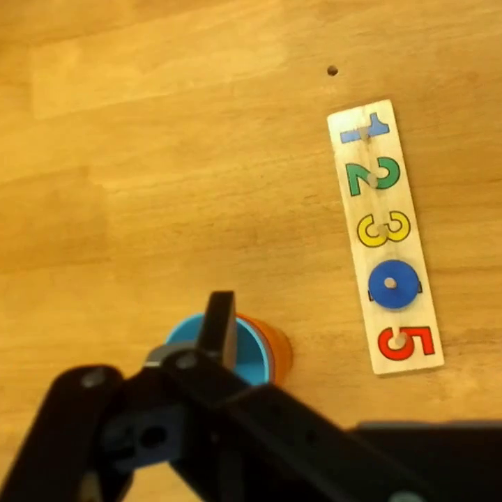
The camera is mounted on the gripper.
Is it untrue that the blue disc is not right of the blue cup?
Answer:
yes
Seen from the camera, does reaching the blue cup from its left put the hand between the blue disc and the blue cup?
Answer:
no
